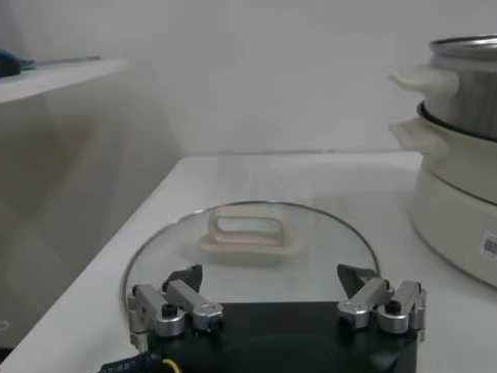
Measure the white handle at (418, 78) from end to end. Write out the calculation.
Actual size ≈ 6.6 cm
Opposite edges: (394, 72), (458, 88)
Size in pixels = √((458 − 394)² + (88 − 72)²) = 66 px
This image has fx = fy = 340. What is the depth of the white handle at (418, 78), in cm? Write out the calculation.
Distance from the camera = focal length × actual size / size in pixels = 340 × 6.6 / 66 = 34.0 cm
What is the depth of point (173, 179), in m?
0.621
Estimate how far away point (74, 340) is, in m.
0.305
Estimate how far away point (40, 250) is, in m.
0.902
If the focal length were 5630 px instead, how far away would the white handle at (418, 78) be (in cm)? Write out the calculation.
Distance from the camera = focal length × actual size / size in pixels = 5630 × 6.6 / 66 = 563.0 cm
